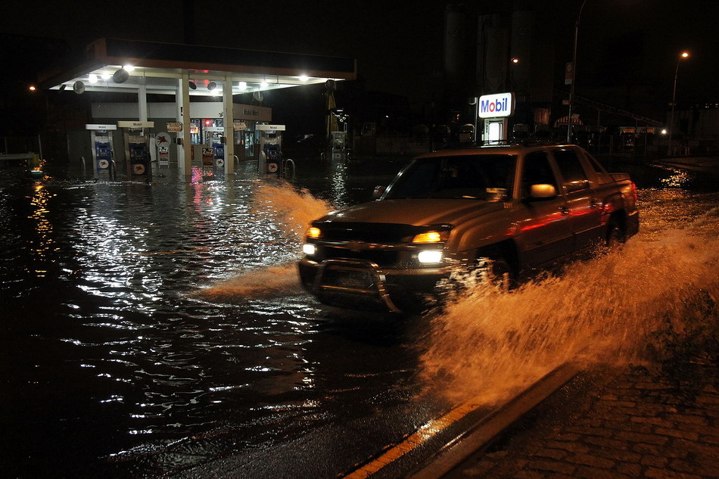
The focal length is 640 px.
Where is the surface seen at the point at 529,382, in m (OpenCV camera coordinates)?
(1.24, 1.04, 4.68)

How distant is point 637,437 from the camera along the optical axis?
12.2 ft

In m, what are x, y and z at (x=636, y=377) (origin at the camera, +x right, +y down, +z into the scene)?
(2.03, 1.01, 4.72)

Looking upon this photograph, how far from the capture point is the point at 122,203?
1755 centimetres

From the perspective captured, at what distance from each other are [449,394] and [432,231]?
1658 millimetres

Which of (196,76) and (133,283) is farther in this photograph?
(196,76)

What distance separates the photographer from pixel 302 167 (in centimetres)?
3594

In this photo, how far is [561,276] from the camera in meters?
7.22

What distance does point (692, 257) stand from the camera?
30.6 feet

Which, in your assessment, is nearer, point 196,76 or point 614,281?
point 614,281

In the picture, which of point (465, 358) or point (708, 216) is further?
point (708, 216)

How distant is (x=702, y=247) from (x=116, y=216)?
11910 mm

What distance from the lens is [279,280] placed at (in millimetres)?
8305

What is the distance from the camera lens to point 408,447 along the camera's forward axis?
372 centimetres

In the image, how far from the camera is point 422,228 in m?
5.73

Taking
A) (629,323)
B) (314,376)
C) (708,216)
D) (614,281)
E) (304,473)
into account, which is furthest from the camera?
(708,216)

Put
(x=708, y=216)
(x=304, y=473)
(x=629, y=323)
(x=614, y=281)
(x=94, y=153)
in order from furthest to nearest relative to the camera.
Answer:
(x=94, y=153), (x=708, y=216), (x=614, y=281), (x=629, y=323), (x=304, y=473)

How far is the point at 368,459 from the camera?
3.60m

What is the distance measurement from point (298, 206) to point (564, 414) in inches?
522

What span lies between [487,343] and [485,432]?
1797 millimetres

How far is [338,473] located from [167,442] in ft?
3.78

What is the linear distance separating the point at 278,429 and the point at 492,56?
64.1m

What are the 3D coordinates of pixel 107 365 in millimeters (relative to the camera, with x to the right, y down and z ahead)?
(-2070, 1030, 5277)
